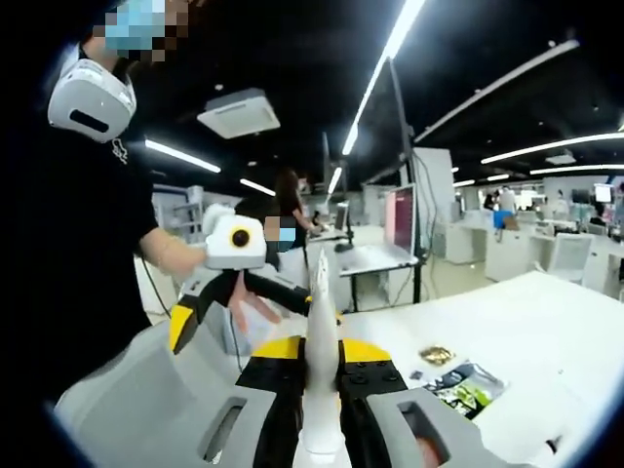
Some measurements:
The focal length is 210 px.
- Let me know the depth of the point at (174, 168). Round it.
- 394 centimetres.
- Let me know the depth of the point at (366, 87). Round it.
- 219 centimetres.
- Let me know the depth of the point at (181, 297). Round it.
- 16 centimetres.
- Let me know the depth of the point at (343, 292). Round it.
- 185 centimetres.
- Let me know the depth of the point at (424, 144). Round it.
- 419 centimetres.
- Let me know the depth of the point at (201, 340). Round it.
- 31 centimetres.
